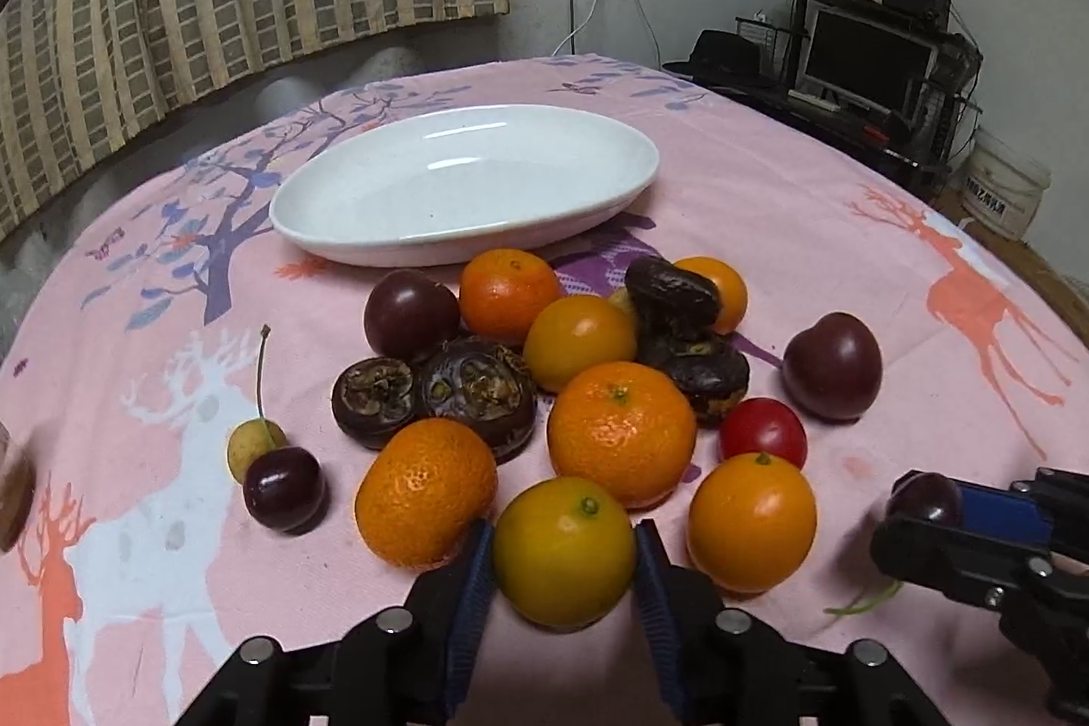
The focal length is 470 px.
Weighing the small yellow fruit seen at <562, 541> against the dark cherry seen at <831, 364> for camera distance, the nearer is the small yellow fruit.
To grasp the small yellow fruit seen at <562, 541>, the gripper must open about 0.04 m.
Measured point to point, the yellow-green fruit seen at <259, 435> and the small yellow fruit seen at <562, 541> are 0.12 m apart.
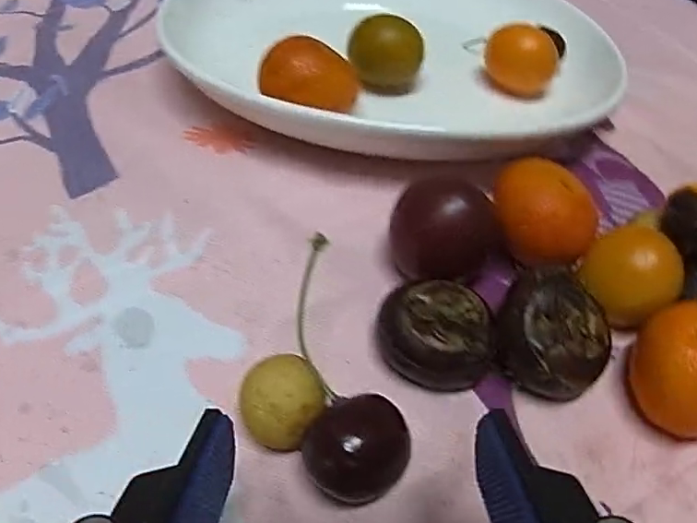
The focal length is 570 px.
Weighing the white plate seen at <219, 19> against the dark cherry seen at <358, 444> for camera distance, the nearer is the dark cherry.
To grasp the dark cherry seen at <358, 444>, the gripper must open about 0.03 m.
Measured point to point, the dark cherry seen at <358, 444> and the yellow fruit seen at <629, 269> are 0.11 m apart.
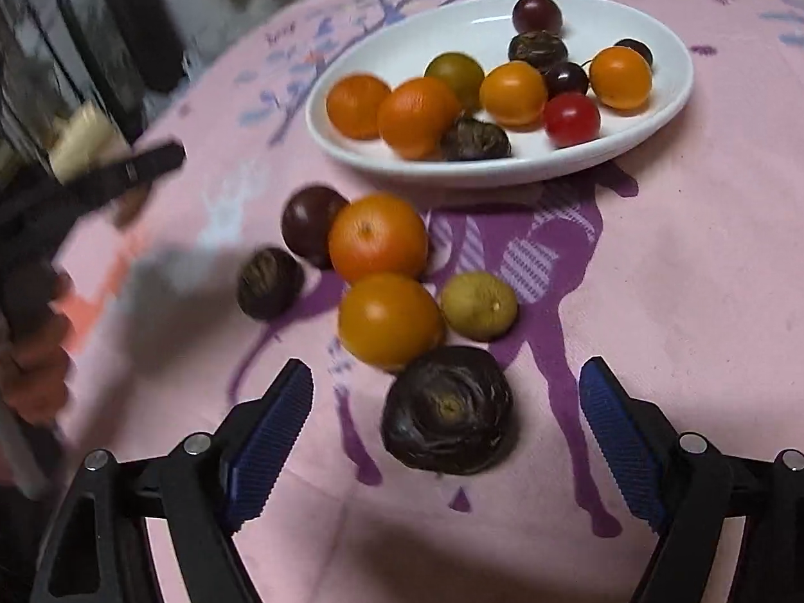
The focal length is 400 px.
Weighing the white plate seen at <475, 27> against the red tomato seen at <571, 114> for camera distance, the nearer is the red tomato.
Measured point to point, the dark round fruit seen at <307, 218> and the white plate seen at <475, 27> are 0.24 m apart.
